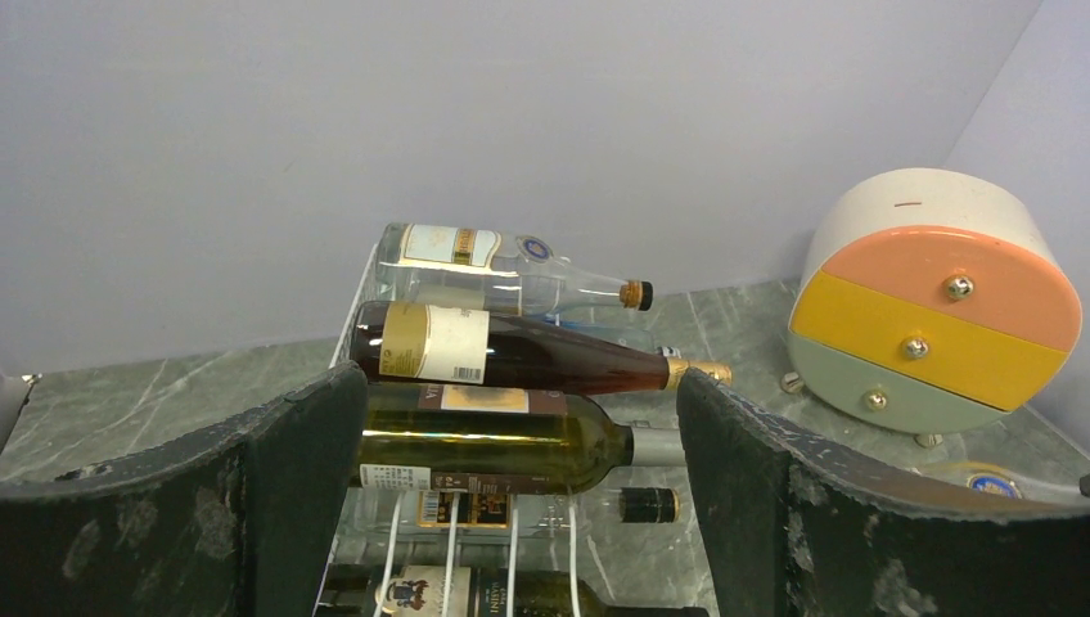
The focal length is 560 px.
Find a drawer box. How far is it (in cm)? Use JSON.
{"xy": [932, 302], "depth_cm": 52.0}
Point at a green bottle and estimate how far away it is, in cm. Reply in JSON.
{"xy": [495, 440], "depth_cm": 37.2}
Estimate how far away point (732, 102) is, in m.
0.634
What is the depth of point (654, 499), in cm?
46.8
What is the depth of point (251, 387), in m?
0.595
